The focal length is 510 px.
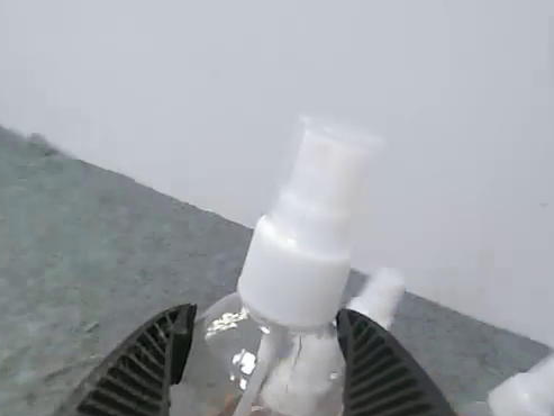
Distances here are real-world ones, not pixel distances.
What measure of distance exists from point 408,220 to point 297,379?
0.323m

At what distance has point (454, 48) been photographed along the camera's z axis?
359 millimetres

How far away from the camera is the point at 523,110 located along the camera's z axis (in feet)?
1.187

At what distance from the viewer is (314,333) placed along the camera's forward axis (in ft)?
0.381

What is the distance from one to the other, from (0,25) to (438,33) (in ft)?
1.288

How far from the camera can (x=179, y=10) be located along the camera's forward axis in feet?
1.351

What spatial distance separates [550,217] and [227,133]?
269 mm

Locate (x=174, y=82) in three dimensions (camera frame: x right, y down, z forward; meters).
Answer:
(-0.087, -0.107, 0.437)

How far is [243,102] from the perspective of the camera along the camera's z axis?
42.4cm

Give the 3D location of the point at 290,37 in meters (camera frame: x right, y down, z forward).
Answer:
(0.010, -0.131, 0.392)

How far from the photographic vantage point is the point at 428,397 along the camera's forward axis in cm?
9.0

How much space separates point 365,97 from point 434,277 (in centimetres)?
16.6

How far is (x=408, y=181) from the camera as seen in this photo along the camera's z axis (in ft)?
1.341

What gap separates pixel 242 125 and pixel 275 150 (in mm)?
36

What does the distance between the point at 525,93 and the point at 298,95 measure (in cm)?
16.7

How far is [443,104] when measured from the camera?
1.237 feet

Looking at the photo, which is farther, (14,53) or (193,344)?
(14,53)

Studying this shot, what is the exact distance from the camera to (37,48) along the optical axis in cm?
47.3

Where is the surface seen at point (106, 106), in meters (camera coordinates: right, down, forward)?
(-0.156, -0.093, 0.469)

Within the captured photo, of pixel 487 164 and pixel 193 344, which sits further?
pixel 487 164

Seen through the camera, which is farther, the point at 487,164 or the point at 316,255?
the point at 487,164
